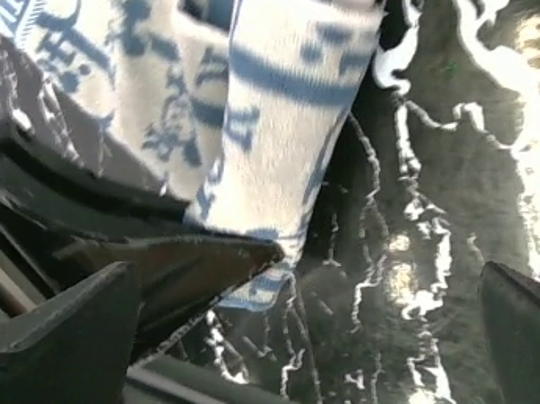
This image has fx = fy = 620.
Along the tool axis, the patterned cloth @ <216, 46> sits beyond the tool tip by 6.1 inches.
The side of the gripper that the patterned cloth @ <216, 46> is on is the left.
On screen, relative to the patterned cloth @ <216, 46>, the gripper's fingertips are lower.
